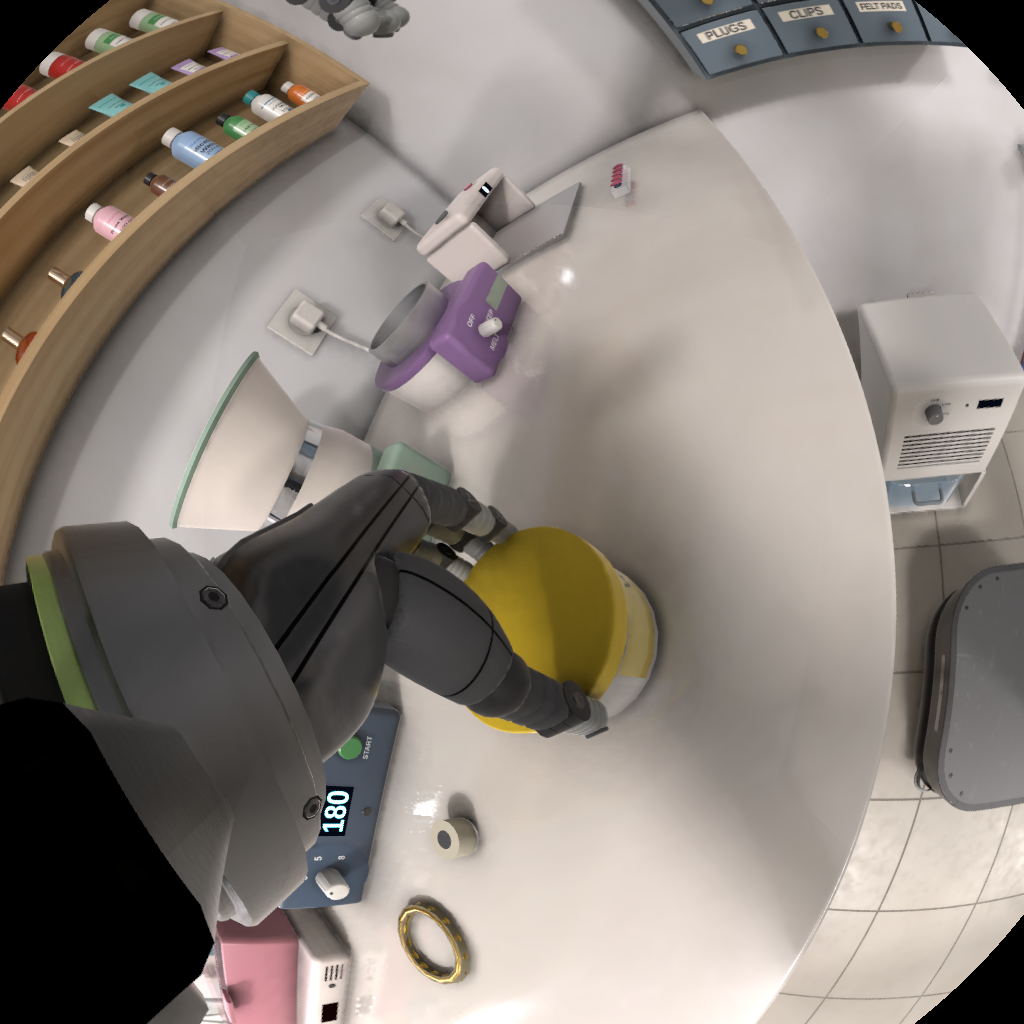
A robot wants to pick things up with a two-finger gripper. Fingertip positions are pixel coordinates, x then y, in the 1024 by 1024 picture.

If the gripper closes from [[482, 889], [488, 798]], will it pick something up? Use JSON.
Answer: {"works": false, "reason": "slips"}

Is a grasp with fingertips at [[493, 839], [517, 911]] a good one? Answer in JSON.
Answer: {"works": false, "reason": "misses"}

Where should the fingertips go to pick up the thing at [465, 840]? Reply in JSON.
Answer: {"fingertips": [[451, 801], [471, 871]]}

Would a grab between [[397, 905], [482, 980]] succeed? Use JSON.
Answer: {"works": true}

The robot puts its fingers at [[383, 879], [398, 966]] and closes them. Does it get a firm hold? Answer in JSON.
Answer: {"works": false, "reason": "misses"}

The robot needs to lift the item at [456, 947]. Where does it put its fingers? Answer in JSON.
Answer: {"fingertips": [[408, 890], [465, 993]]}

